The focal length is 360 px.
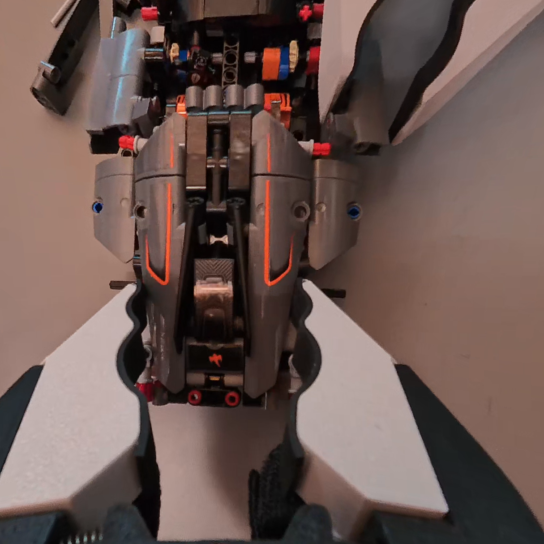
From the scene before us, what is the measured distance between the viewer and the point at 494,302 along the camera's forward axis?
20.5cm

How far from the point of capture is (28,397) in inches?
2.78

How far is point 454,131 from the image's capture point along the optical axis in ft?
0.717

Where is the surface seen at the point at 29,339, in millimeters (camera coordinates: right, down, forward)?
(-139, 39, 185)

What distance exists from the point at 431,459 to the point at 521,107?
0.216m

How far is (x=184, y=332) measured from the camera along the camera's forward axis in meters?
0.140

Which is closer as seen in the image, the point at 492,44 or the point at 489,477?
the point at 489,477

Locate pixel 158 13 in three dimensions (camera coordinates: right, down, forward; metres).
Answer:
(-0.053, -0.115, 0.176)

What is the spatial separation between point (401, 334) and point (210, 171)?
130 millimetres

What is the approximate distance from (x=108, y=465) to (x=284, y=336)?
0.312ft

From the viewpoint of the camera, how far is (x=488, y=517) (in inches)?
2.34

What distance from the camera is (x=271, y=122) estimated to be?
0.468 ft

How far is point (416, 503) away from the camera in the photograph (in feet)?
0.197

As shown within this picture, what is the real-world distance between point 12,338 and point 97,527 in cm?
17.3

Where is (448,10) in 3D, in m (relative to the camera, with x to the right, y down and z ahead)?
(0.090, -0.134, 0.228)

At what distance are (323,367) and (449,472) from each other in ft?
0.108

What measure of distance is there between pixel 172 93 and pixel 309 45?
6.7 cm

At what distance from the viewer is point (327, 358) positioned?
0.093 metres

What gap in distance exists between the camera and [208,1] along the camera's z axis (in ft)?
0.568
